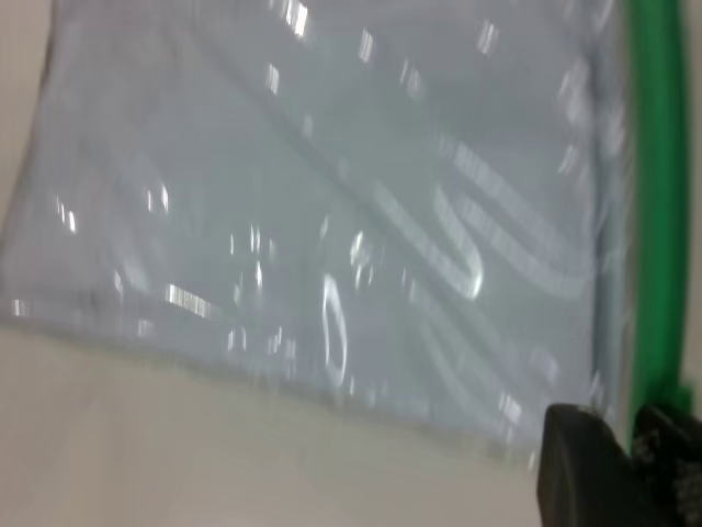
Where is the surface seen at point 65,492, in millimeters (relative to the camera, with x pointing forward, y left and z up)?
(212, 88, -70)

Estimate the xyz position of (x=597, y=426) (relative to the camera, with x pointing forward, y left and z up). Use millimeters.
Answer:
(114, -43, -27)

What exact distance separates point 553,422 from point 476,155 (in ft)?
0.284

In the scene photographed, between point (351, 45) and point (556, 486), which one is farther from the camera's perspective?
point (351, 45)

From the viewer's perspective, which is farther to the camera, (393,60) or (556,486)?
(393,60)

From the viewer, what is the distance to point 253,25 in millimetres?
232

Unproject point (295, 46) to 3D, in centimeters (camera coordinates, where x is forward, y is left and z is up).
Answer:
(22.4, 1.7, 7.4)

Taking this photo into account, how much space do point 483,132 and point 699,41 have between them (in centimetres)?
5.7

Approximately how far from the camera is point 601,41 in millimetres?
177

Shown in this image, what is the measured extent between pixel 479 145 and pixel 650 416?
0.090 meters

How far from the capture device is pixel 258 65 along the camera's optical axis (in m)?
0.228

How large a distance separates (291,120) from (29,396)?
0.423 feet

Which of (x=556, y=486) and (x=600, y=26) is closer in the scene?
(x=556, y=486)

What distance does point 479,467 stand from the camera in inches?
6.66

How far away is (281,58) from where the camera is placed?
0.225 m

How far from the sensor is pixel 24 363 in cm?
23.2

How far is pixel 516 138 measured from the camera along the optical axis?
0.178 m

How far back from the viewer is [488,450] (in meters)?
0.167

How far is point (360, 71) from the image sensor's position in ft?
0.699

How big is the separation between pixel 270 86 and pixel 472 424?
0.128 m

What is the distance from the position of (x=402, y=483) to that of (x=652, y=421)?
77 millimetres
